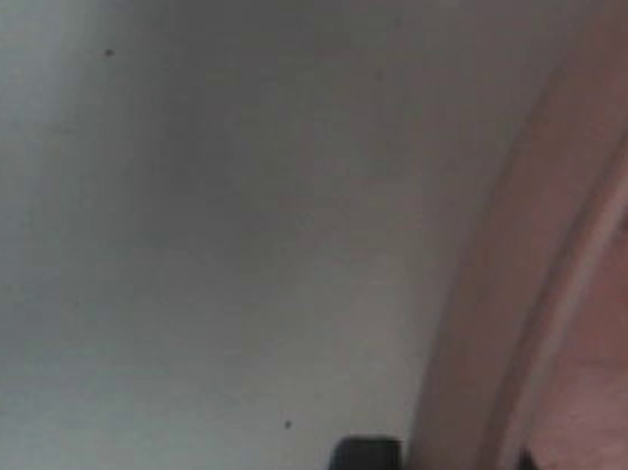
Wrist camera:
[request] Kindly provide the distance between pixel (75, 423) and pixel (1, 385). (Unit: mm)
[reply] 11 mm
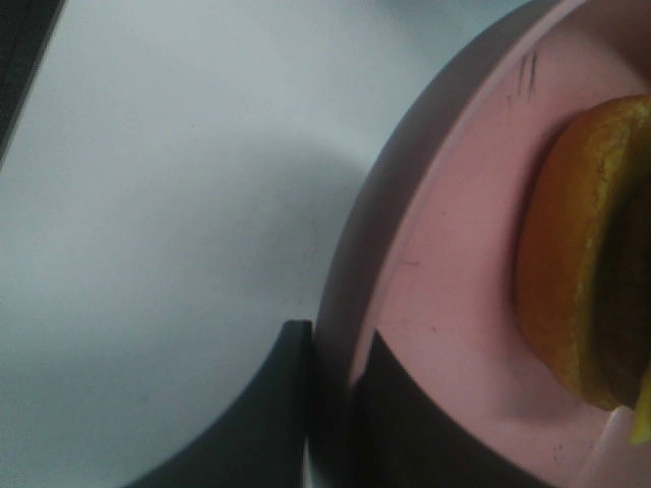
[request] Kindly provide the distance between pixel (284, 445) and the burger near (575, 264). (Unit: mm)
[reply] 113 mm
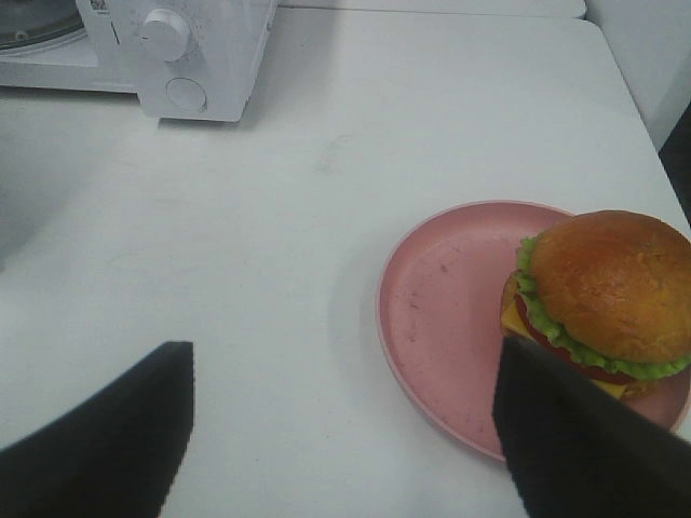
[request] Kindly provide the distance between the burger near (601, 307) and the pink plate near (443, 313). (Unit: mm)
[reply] 118 mm
